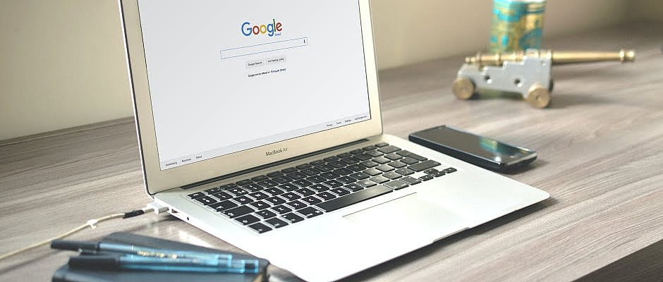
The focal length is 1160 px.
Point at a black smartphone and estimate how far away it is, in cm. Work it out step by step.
Pixel: (475, 148)
Opposite edges: (410, 134), (532, 161)
Size in the image = √((532 - 410)² + (161 - 134)²) = 125 px
Real size ≈ 14.0 cm
Distance from the camera = focal length · real size / size in the image = 1160 · 14.0 / 125 = 129.9 cm
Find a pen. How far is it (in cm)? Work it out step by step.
Pixel: (163, 264)
Opposite edges: (70, 261), (257, 267)
Size in the image = √((257 - 70)² + (267 - 261)²) = 187 px
Real size ≈ 16.1 cm
Distance from the camera = focal length · real size / size in the image = 1160 · 16.1 / 187 = 99.9 cm
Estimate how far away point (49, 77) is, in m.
1.386
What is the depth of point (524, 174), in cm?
125.4
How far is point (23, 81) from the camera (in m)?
1.367
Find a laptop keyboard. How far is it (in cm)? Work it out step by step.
Pixel: (319, 187)
Opposite edges: (192, 199), (452, 168)
Size in the image = √((452 - 192)² + (199 - 168)²) = 262 px
Real size ≈ 26.5 cm
Distance from the camera = focal length · real size / size in the image = 1160 · 26.5 / 262 = 117.3 cm
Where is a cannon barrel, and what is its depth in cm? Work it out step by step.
Pixel: (552, 56)
Opposite edges: (465, 59), (634, 55)
Size in the image = √((634 - 465)² + (59 - 55)²) = 169 px
Real size ≈ 22.7 cm
Distance from the camera = focal length · real size / size in the image = 1160 · 22.7 / 169 = 155.8 cm
